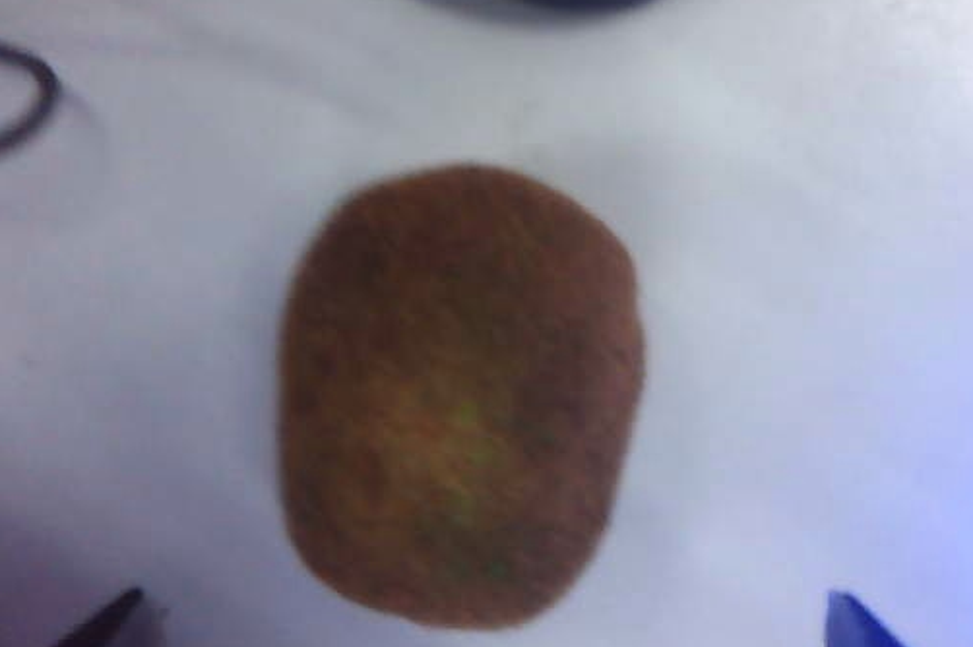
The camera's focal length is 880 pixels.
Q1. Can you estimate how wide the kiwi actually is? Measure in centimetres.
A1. Width-wise, the kiwi comes in at 5.2 cm.

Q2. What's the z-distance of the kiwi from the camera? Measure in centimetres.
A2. The camera sees the kiwi at a depth of 11.5 cm.

